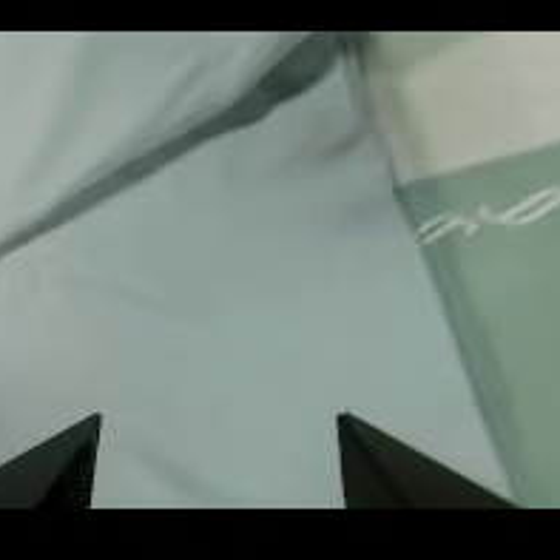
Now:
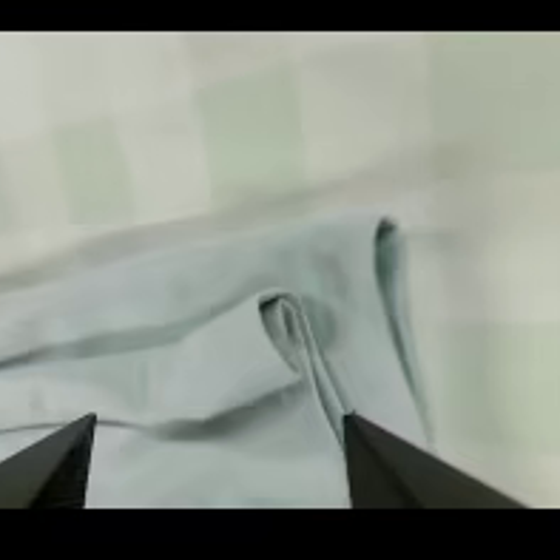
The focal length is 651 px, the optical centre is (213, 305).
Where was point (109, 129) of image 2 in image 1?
out of view
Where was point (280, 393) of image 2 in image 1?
out of view
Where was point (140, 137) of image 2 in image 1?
out of view
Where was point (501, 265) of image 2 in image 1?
out of view
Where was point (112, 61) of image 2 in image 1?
out of view
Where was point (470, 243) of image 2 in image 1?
out of view
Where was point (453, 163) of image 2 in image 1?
out of view
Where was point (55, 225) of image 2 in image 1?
out of view
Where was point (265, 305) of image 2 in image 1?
out of view
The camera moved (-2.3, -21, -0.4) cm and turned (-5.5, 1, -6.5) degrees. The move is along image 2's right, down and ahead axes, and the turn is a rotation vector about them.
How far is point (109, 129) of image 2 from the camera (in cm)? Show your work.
In image 1: out of view, so can't triangulate
Estimated depth ≈ 25.9 cm
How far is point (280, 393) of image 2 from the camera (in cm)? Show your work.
In image 1: out of view, so can't triangulate
Estimated depth ≈ 24.8 cm
